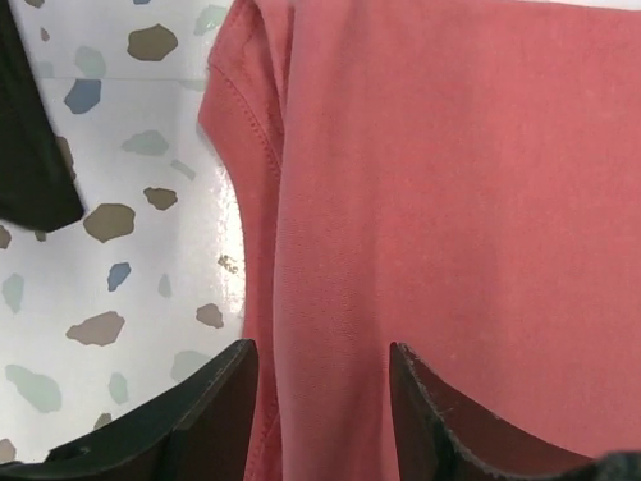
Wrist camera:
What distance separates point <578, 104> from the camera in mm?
I'd say 177 mm.

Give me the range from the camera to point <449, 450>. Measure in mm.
That's 71 mm.

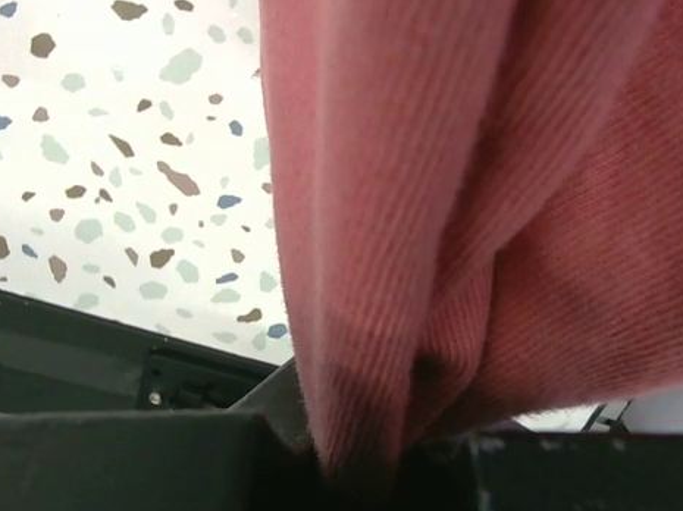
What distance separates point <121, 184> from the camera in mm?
I'd say 377 mm.

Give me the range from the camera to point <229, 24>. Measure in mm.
That's 326 mm.

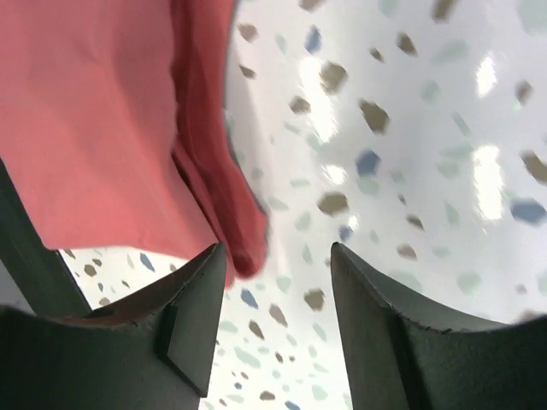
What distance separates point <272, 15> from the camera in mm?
I'd say 173 mm.

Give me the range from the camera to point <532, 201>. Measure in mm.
That's 161 mm.

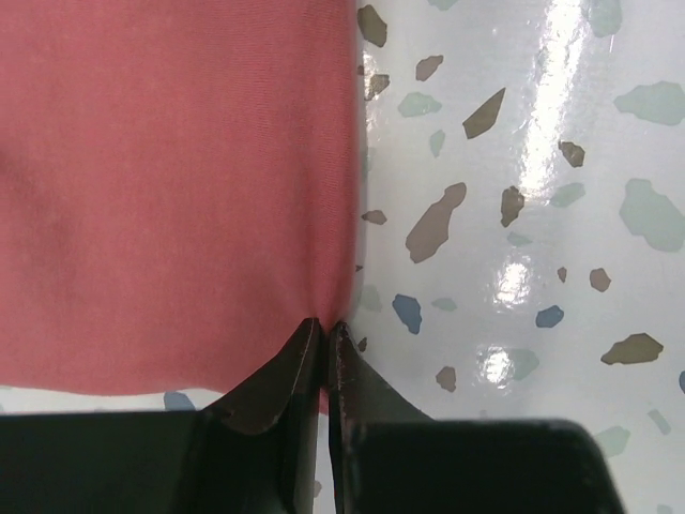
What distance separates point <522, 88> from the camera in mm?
I'd say 134 mm.

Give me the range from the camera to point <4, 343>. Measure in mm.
That's 167 mm.

